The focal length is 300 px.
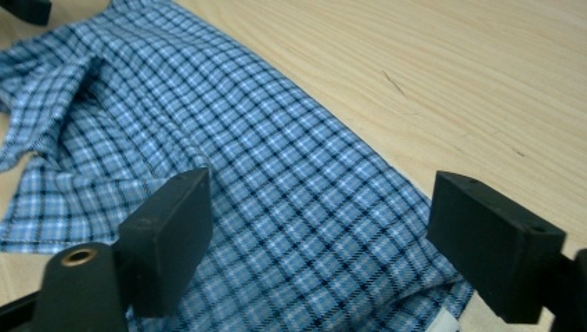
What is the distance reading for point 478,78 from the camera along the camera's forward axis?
0.22m

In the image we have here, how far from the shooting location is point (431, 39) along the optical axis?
254mm

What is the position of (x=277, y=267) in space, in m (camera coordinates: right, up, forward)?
(-0.006, -0.044, 0.131)

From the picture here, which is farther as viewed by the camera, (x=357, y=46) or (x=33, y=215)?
(x=357, y=46)

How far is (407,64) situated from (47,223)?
24.5cm

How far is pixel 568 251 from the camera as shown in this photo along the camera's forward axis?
0.474 ft

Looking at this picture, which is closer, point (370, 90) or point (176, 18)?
point (370, 90)

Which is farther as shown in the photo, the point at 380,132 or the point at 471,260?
the point at 380,132

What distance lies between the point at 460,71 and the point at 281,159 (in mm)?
167

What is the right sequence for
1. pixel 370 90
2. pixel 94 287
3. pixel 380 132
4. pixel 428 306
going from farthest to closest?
pixel 370 90 → pixel 380 132 → pixel 428 306 → pixel 94 287

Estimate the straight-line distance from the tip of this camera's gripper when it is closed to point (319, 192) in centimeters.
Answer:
3.5

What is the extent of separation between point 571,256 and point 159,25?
0.30 m

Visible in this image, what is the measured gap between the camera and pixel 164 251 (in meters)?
0.07

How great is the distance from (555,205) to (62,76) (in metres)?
0.28

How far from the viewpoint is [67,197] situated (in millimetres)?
131

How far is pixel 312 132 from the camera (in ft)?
0.55

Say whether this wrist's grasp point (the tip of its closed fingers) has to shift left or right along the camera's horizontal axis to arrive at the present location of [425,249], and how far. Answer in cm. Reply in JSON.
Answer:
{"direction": "right", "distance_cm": 4.8}

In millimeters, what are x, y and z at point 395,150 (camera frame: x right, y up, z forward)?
(62, 10, 182)

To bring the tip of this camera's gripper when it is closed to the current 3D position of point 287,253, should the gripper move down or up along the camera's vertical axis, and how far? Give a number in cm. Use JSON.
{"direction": "down", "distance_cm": 3.1}

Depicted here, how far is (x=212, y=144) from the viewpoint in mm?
166

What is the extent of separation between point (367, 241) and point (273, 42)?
0.19 m

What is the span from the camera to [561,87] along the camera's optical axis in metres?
0.22

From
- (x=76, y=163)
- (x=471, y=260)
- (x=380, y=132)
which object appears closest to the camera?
(x=471, y=260)

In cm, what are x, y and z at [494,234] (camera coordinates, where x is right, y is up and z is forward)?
(4.8, -1.6, 7.1)

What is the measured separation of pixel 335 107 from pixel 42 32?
265 millimetres

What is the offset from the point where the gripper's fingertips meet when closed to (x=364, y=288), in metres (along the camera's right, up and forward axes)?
(0.020, -0.040, 0.006)

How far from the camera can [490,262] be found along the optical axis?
2.85 inches
